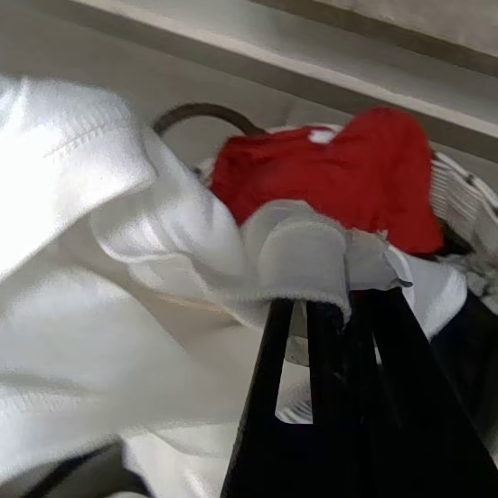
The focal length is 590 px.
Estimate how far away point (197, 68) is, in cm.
94.2
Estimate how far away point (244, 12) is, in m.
0.757
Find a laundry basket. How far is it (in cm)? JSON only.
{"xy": [479, 220], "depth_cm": 55.0}
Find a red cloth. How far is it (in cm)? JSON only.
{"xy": [362, 174], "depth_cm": 48.6}
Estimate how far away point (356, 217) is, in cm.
48.8
